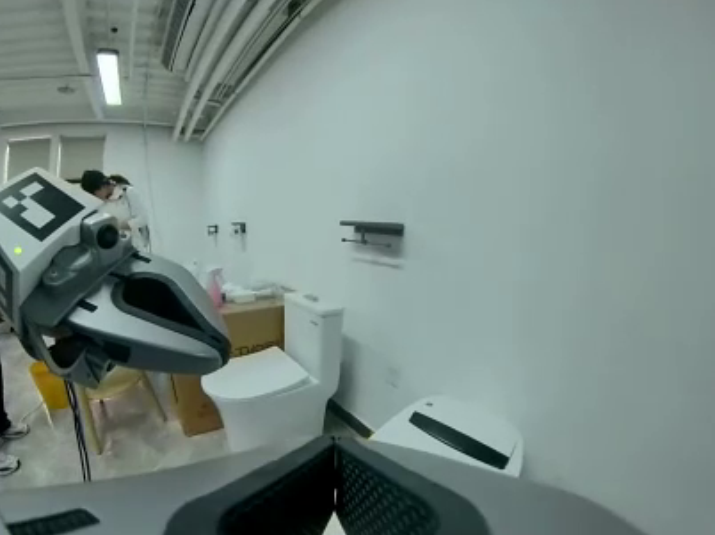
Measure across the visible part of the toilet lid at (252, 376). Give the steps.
Physical size ≈ 42.6 cm
Edges: (206, 391), (296, 363)
Size in the image = √((296 - 206)² + (391 - 363)²) = 94 px
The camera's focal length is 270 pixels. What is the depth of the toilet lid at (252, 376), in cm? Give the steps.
Depth = focal length · physical size / size in the image = 270 · 42.6 / 94 = 122.4 cm
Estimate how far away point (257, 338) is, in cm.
138.5
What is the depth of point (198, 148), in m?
3.88
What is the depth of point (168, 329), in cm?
15.4
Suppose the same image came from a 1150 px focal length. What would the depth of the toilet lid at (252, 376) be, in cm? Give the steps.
Depth = focal length · physical size / size in the image = 1150 · 42.6 / 94 = 521.2 cm
